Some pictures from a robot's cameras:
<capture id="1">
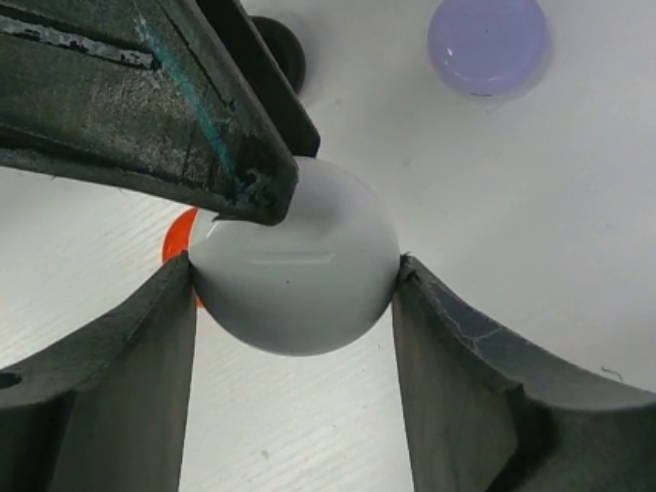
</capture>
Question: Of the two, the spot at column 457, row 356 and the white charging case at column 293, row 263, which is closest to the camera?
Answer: the spot at column 457, row 356

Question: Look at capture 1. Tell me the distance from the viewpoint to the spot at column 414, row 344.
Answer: about 11.6 cm

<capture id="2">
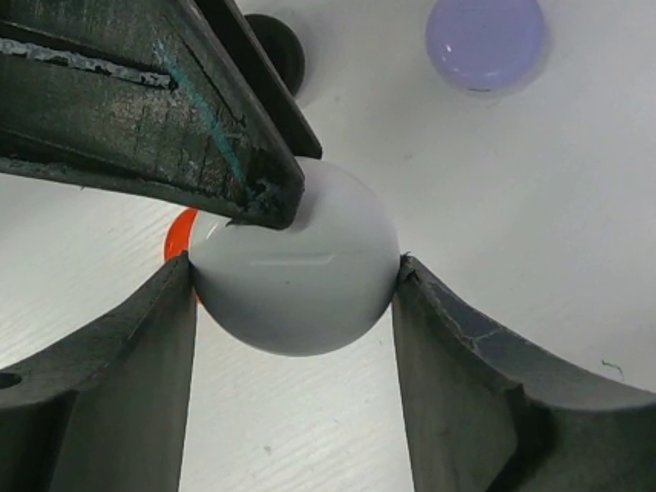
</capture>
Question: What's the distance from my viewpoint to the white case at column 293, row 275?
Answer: about 13.0 cm

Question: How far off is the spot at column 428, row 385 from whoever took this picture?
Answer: about 10.5 cm

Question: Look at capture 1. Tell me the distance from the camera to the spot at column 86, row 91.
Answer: about 10.2 cm

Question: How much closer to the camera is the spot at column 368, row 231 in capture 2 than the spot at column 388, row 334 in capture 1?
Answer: 14.7 cm

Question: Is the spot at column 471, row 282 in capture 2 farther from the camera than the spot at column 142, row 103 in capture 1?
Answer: yes

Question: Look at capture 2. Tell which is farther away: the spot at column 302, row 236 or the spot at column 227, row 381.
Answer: the spot at column 227, row 381

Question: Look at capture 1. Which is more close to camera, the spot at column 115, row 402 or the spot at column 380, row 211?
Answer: the spot at column 115, row 402

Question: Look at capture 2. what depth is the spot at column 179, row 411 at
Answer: about 11.9 cm

